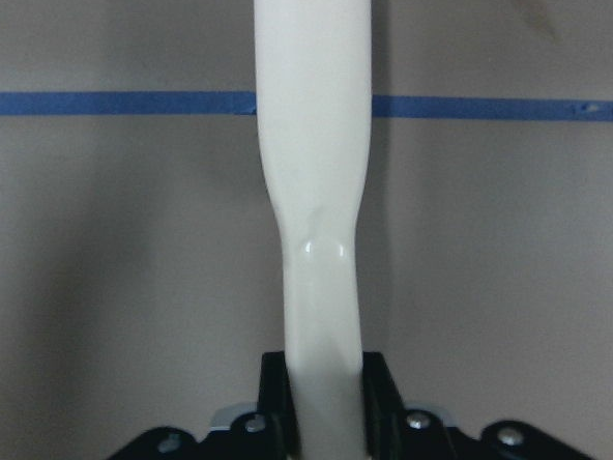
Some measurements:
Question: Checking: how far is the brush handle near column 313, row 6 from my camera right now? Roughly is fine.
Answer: The brush handle near column 313, row 6 is at a depth of 15 centimetres.

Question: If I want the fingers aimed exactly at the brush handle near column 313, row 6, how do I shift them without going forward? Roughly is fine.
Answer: Depth aside, aligning with the brush handle near column 313, row 6 needs a move of 0 centimetres left and 12 centimetres up.

